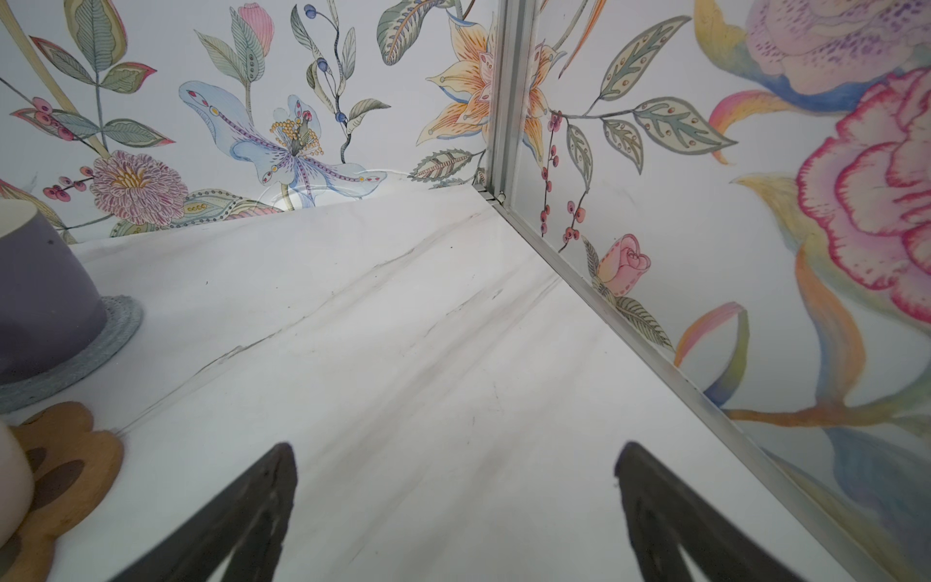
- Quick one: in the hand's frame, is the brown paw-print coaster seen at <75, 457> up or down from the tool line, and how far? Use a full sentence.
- For the arm to point straight at the brown paw-print coaster seen at <75, 457>, its up/down shift in gripper coordinates is 80 mm down.
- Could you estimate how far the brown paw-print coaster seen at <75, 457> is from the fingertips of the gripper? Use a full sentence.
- Measured from the fingertips, the brown paw-print coaster seen at <75, 457> is 231 mm away.
